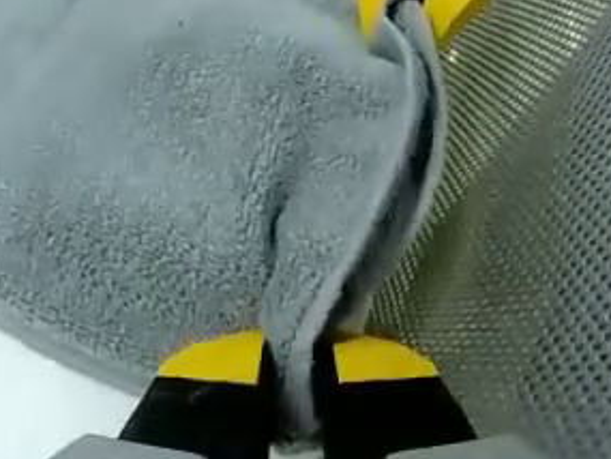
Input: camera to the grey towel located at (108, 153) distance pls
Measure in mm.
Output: ~140 mm
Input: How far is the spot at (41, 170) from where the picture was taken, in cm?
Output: ~13.6 cm
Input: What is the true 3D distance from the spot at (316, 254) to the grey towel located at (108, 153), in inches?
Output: ~3.1 in
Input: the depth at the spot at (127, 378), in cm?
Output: ~12.2 cm
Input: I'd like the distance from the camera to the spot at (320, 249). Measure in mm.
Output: ~120 mm
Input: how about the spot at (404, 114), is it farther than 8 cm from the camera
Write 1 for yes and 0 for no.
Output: 1
